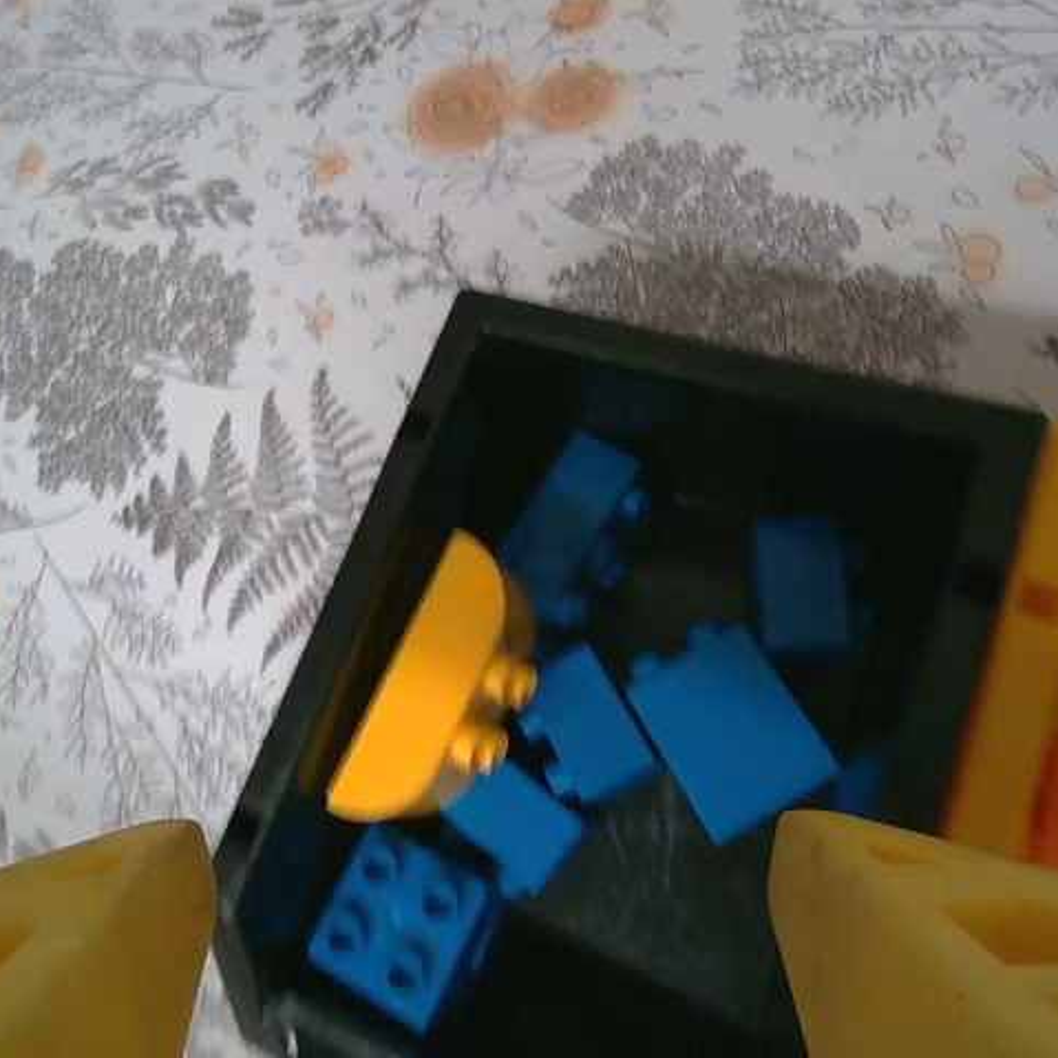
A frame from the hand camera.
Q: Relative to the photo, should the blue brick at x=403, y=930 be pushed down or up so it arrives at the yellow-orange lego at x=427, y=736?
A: Up.
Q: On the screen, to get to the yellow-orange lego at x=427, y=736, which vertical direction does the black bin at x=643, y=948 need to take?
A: Up.
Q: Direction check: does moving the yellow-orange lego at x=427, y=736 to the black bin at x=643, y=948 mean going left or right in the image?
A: Right.
